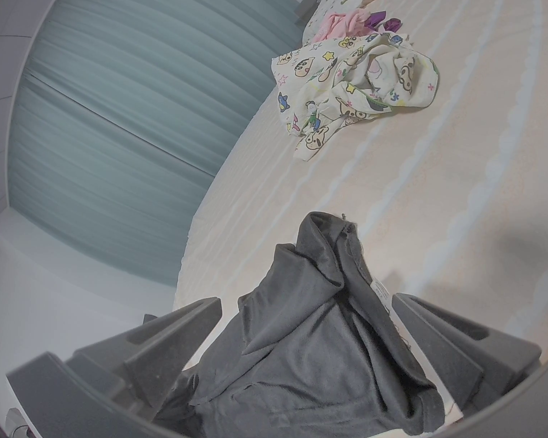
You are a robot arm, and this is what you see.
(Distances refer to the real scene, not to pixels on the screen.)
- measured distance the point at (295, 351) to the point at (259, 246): 20.2 cm.
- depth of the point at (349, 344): 12.2 cm.
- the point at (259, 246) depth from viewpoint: 34.1 cm.
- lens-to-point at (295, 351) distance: 16.0 cm.
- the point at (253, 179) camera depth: 53.5 cm.
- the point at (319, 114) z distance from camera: 27.0 cm.
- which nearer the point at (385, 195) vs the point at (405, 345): The point at (405, 345).
